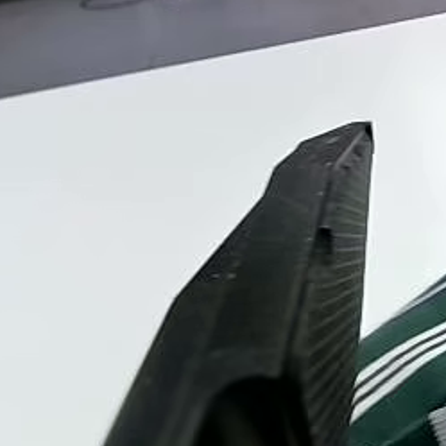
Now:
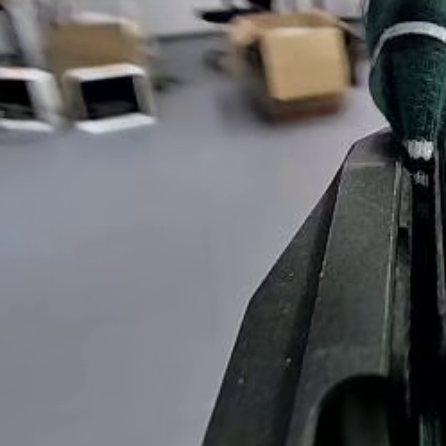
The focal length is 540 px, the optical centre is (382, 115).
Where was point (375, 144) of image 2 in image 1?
on the gripper
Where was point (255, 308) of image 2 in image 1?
on the gripper
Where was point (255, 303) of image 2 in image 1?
on the gripper
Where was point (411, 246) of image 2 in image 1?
on the gripper
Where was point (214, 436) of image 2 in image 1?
on the gripper
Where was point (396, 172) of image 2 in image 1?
on the gripper
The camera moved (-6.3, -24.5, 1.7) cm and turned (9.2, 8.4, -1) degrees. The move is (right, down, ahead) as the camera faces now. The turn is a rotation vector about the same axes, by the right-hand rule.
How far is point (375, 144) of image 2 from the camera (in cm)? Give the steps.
Same point in image 1: it moves with the camera, so can't triangulate
Estimated depth ≈ 8.2 cm
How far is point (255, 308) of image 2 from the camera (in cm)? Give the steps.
Same point in image 1: it moves with the camera, so can't triangulate
Estimated depth ≈ 6.1 cm
